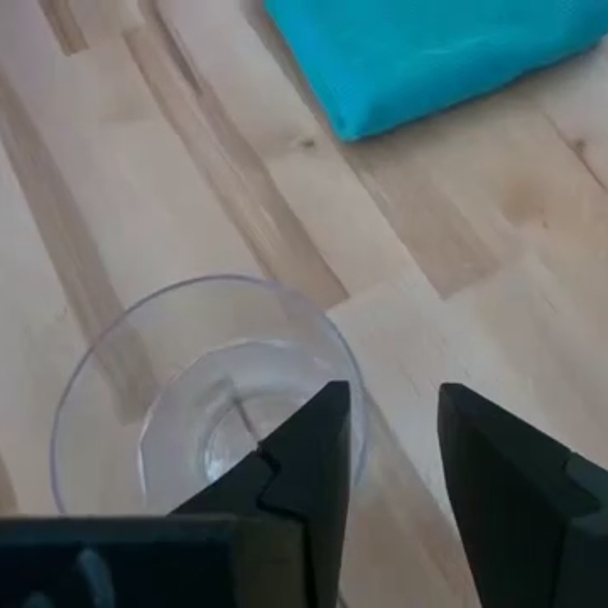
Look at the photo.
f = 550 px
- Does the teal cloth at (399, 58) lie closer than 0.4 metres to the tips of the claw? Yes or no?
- Yes.
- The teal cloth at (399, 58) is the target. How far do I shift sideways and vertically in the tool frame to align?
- 0.013 metres to the right, then 0.078 metres up.
